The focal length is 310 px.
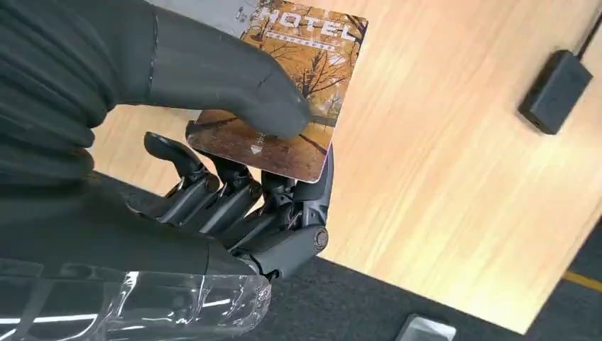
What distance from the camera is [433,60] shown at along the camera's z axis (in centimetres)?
26.8

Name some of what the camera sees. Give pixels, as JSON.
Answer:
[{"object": "sensor", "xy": [206, 11]}, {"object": "card", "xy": [298, 85]}]

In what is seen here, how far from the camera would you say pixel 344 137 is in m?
0.261

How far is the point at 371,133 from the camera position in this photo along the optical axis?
267mm
